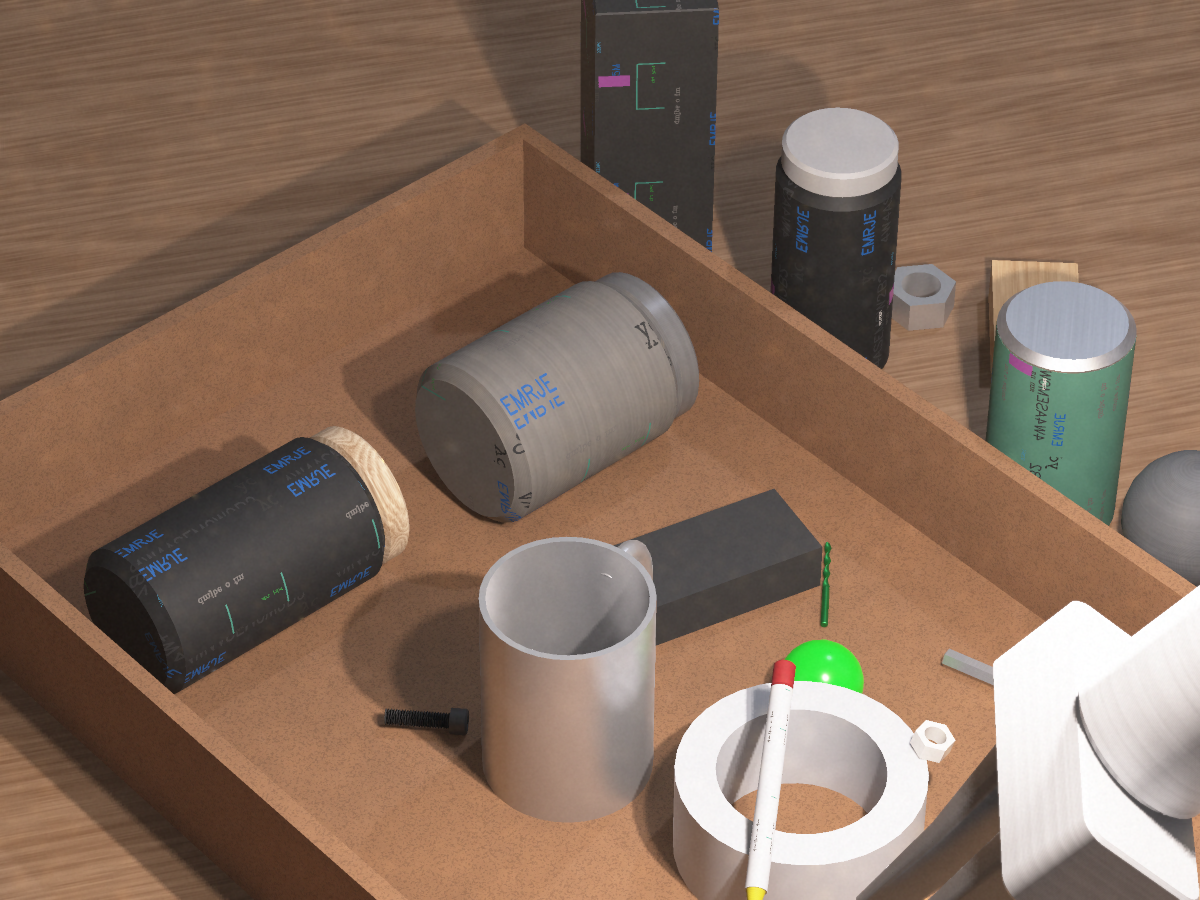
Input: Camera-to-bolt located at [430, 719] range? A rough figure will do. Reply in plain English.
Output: Somewhere near 6 ft.
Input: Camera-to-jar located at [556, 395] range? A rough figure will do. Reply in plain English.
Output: Somewhere near 6 ft.
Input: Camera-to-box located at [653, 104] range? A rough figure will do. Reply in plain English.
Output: Somewhere near 7 ft.
